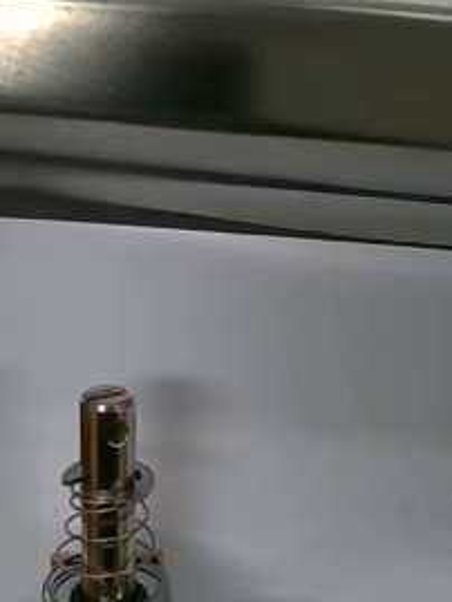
Quick one: depth of the point at (323, 189) in metres? 0.096 meters.
Give me the direct distance from the point at (330, 68) to the point at (305, 182). (in metres) 0.019 meters.
I need to know if the point at (63, 195) is closer than 0.16 meters to the camera. Yes.
Distance of the point at (63, 195) relative to the point at (412, 379) in metres? 0.049 meters.
What's the straight distance from the point at (323, 189) over to the point at (397, 473) in metres? 0.040 meters.
Please report the distance between the lens and the point at (412, 379). (in metres) 0.113 meters.
Estimate the camera's range to the point at (305, 182). (in metres) 0.092 meters.
Of the point at (10, 444) and the point at (330, 68), which lies nearer to the camera? The point at (330, 68).
